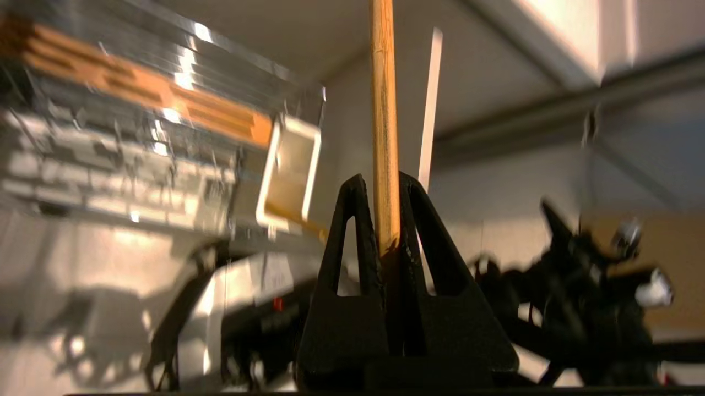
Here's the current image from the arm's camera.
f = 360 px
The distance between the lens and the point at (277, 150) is 0.55 m.
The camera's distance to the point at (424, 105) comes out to 0.43 m.
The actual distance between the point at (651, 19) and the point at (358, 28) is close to 0.44 m.
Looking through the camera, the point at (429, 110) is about 0.43 m away.
